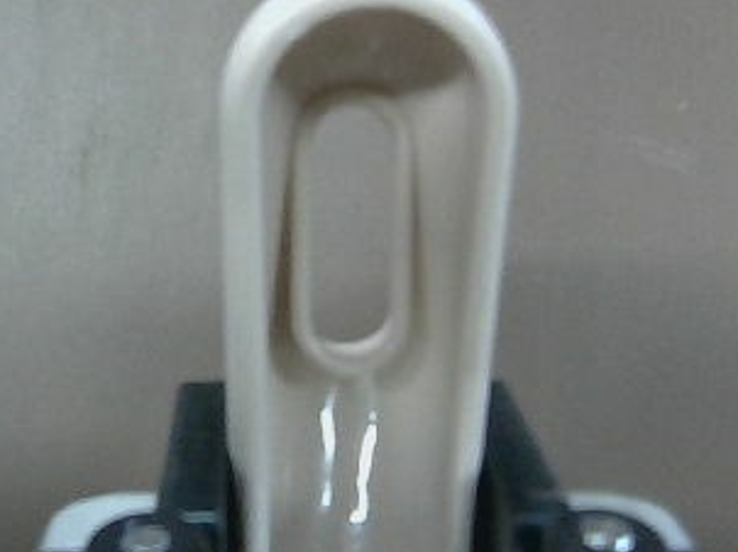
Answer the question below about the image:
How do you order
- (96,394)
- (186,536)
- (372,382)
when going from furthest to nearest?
(96,394)
(372,382)
(186,536)

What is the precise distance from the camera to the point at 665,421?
24.0 cm

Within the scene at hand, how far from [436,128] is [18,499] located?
0.135m

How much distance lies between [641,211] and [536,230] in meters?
0.022

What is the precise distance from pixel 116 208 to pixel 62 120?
0.89 inches

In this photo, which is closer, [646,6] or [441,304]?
[441,304]

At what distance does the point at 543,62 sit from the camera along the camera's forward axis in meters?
0.242

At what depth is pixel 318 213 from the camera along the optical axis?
23.8 cm

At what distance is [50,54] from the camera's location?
0.237 meters

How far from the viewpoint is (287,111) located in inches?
5.54

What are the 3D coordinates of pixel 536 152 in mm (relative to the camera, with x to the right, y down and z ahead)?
(35, -26, 241)

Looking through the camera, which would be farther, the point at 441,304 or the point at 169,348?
the point at 169,348

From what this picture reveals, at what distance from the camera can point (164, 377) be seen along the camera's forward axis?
0.235 m

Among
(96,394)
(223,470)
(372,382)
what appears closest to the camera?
(223,470)

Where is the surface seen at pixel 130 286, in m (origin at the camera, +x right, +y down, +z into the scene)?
(-0.050, 0.002, 0.235)

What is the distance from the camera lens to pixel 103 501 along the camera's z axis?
119 mm

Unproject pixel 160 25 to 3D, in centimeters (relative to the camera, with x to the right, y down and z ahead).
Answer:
(-4.5, -5.4, 23.8)

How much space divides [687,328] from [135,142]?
0.121 meters

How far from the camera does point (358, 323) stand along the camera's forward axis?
0.779 feet

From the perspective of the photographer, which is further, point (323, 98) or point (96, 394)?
point (96, 394)

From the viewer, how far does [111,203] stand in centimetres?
23.6

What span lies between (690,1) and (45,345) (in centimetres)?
15.5

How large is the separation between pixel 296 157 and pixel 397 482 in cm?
4.7
